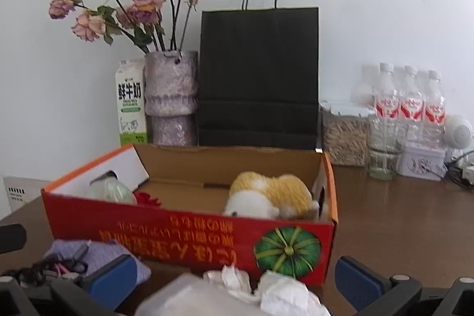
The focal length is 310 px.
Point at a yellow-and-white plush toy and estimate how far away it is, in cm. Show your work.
Location: (255, 195)
Endpoints: (229, 192), (313, 199)
Size in the image = √((313 - 229)² + (199 - 192)²) = 84 px
Actual size ≈ 10.4 cm
Depth = focal length × actual size / size in the image = 310 × 10.4 / 84 = 38.4 cm
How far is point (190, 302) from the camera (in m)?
0.199
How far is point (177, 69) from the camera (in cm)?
62.4
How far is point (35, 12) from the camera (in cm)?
76.3
